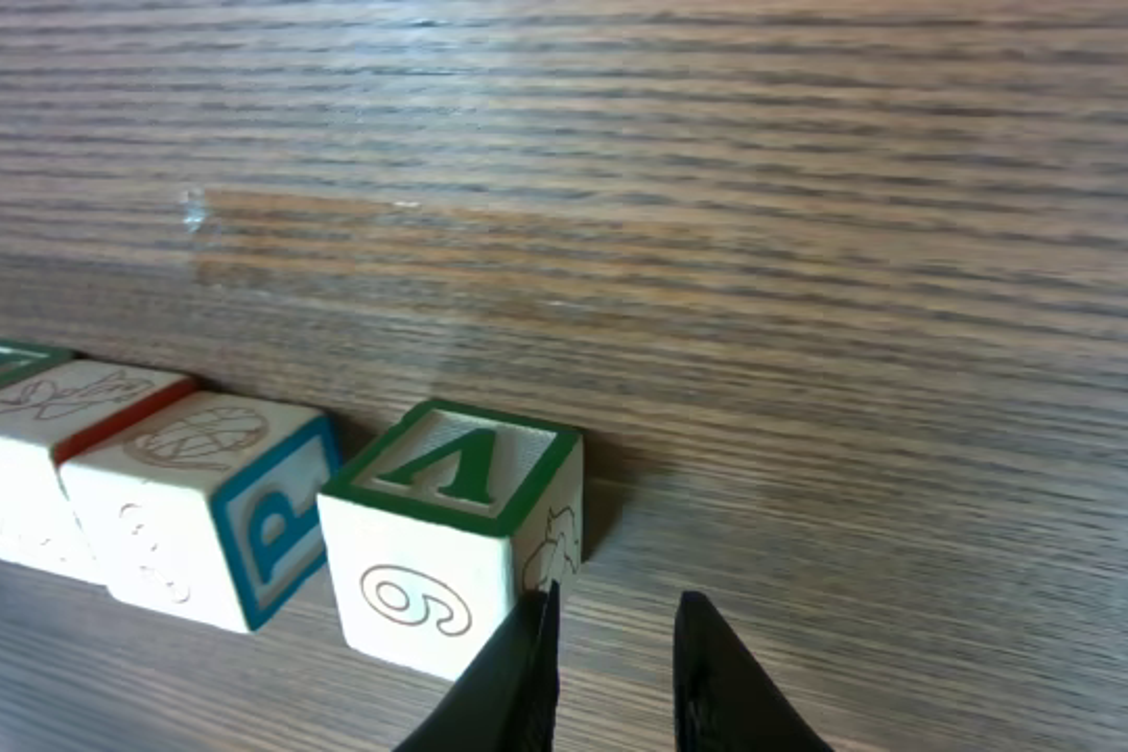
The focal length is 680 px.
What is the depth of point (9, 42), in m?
0.110
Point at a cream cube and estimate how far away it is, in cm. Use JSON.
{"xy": [30, 425], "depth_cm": 11.1}
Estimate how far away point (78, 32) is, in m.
0.105
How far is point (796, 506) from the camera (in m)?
0.105
